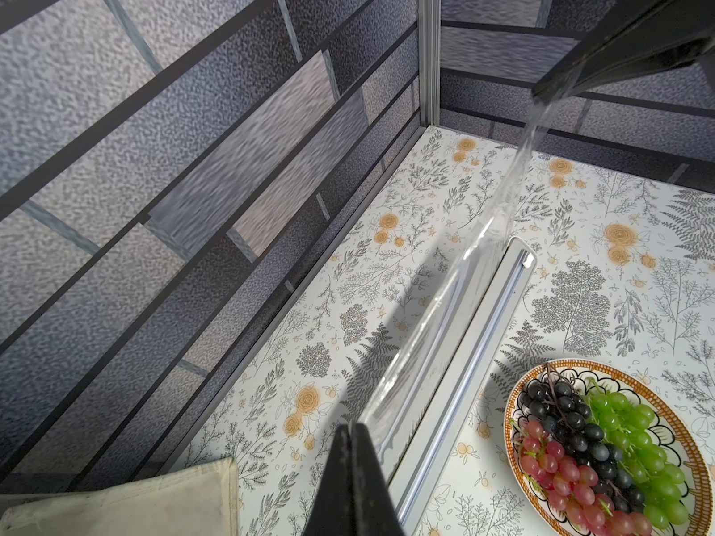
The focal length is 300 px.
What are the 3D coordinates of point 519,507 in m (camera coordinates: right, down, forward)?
(0.200, 0.279, 0.384)

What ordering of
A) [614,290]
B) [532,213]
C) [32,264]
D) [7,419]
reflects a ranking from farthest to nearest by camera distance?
[532,213]
[614,290]
[7,419]
[32,264]

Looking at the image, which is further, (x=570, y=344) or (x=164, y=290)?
(x=570, y=344)

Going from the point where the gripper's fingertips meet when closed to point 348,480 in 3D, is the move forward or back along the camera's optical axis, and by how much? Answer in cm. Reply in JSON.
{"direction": "back", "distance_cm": 2.5}

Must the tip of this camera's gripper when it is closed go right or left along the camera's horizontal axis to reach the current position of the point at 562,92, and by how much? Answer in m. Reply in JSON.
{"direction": "right", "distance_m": 0.114}

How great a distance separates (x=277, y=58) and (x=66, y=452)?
0.552 m

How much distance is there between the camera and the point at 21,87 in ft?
0.763

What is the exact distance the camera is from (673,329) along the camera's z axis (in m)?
0.448

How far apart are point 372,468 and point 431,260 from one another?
0.526 m

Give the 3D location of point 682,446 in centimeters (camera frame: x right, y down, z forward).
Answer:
(37.2, 19.3, 36.0)

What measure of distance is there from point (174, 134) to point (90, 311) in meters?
0.213

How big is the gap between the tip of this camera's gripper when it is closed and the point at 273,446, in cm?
45.0

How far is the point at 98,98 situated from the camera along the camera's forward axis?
0.899ft

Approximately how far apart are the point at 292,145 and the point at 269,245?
163 millimetres

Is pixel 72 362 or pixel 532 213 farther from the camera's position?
pixel 532 213

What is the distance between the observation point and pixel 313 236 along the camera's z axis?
2.042ft

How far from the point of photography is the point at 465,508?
394 millimetres

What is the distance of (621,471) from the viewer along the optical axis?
350 millimetres

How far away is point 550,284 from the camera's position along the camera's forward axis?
51.4cm

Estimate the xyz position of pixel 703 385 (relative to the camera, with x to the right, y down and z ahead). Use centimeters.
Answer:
(45.2, 14.4, 41.1)

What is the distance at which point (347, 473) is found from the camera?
0.073m

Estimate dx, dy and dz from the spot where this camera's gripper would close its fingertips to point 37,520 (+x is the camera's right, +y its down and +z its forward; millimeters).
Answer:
(-218, 113, 105)

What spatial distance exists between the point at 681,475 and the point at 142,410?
676 mm

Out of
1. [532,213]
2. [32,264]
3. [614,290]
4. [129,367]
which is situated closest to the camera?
[32,264]

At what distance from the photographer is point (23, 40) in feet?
0.741

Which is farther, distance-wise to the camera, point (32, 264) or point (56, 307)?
point (56, 307)

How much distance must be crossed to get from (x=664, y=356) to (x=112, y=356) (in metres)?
0.738
